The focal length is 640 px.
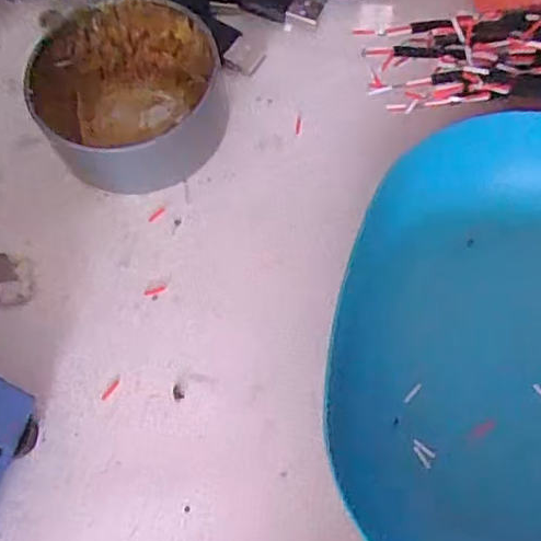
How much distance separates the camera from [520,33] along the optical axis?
0.599ft

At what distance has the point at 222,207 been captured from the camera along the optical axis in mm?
220

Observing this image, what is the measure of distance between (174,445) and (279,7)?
166 millimetres

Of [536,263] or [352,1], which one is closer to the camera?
[536,263]

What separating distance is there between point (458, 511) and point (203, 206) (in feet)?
0.405

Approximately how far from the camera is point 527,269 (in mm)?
197

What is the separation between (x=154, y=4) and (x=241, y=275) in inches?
3.91

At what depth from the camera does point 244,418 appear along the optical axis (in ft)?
0.625

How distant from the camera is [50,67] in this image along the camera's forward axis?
0.225 meters

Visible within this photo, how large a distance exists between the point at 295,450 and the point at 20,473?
8.1 centimetres

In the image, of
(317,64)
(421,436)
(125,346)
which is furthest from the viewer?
(317,64)

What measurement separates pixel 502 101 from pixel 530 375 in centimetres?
8.1

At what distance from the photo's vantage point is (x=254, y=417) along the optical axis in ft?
0.624

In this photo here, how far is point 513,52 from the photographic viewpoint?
7.12 inches

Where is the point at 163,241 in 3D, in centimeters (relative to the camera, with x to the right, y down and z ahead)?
(-3.6, -1.0, 21.6)

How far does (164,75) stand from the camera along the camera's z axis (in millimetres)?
238

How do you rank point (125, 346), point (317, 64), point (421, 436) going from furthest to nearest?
point (317, 64)
point (125, 346)
point (421, 436)

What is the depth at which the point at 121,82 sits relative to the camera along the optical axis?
0.241m

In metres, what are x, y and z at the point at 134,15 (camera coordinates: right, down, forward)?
(-0.048, -0.090, 0.228)

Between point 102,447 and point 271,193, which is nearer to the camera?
point 102,447

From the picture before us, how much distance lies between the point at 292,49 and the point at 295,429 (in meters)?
0.142

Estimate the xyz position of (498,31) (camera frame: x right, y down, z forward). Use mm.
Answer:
(64, -67, 180)
